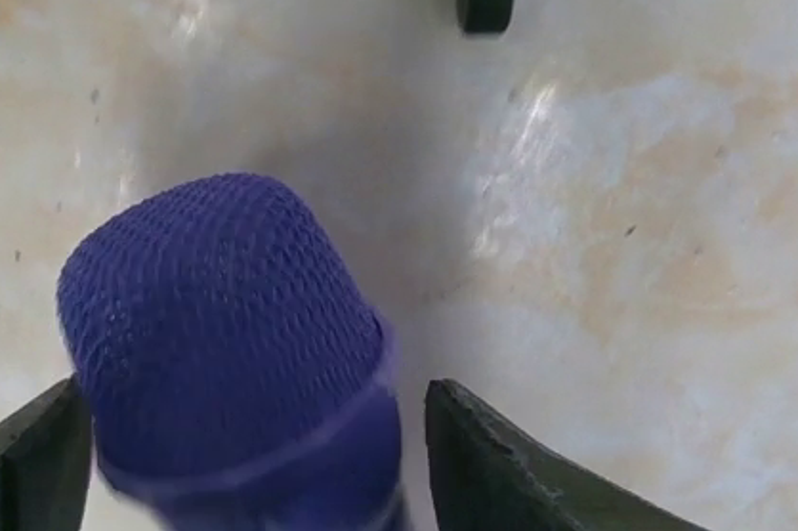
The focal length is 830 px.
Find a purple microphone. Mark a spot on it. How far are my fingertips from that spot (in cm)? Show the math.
Where the fingertips would meet: pixel (259, 395), depth ≈ 14.9 cm
Purple microphone: pixel (222, 327), depth ≈ 12.7 cm
Ahead = object depth − fingertip depth = 12.7 − 14.9 = -2.2 cm
Right of the fingertips ≈ -0.5 cm
Down from the fingertips ≈ -1.3 cm
Distance = √(ahead² + right² + down²) = √((-2.2)² + (-0.5)² + (-1.3)²) = 2.6 cm
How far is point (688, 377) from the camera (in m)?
0.166
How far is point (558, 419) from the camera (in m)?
0.171
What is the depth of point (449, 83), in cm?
14.9
